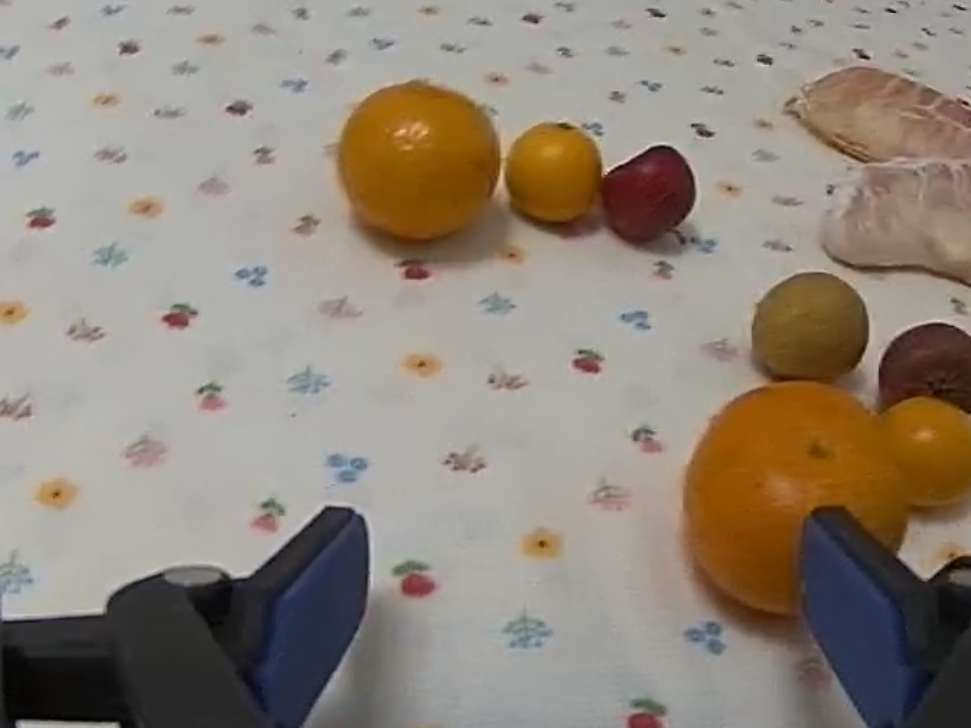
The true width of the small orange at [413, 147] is four centimetres.
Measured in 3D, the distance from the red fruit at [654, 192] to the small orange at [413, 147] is six centimetres.
